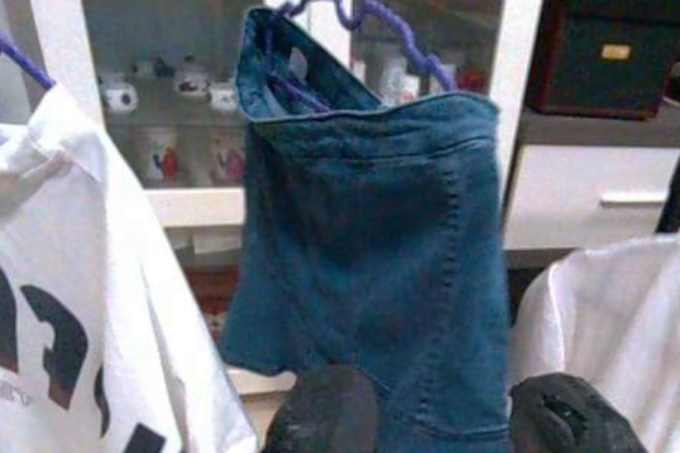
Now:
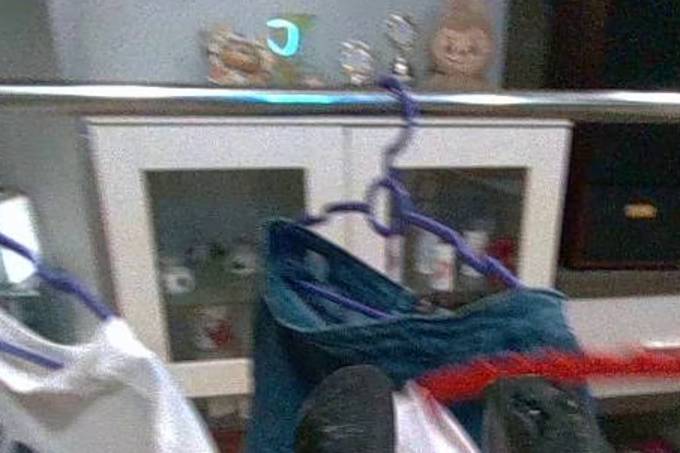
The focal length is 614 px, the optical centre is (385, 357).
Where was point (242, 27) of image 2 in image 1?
out of view
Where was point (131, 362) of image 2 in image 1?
[78, 137]
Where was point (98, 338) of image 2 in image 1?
[41, 110]
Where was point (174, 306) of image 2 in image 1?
[117, 126]
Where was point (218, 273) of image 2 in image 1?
[165, 94]
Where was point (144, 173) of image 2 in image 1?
out of view
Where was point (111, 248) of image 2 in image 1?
[42, 54]
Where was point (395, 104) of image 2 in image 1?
out of view
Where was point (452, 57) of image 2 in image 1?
out of view
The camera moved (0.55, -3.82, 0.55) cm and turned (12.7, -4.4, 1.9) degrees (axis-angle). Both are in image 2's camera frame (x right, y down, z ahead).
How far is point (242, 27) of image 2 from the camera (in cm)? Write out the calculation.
In image 1: out of view, so can't triangulate
Depth by eye ≈ 117.0 cm
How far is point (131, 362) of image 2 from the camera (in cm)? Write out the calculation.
In image 1: (78, 137)
Lens distortion: small
Corrected for the turn = (78, 137) rotated by (-12.7, 4.4, -1.9) degrees = (144, 295)
Parallax in y = 295 - 362 = -67 px
Pixels from centre = 295 - 357 = -62 px
Depth = (focal length * move down - pixels from centre * move ahead) / parallax = (614 * (-3.82) - (-62) * 0.55) / (-67) = (-2345.48 - (-34.1)) / (-67) = -2311.38 / (-67) = 34.5 cm
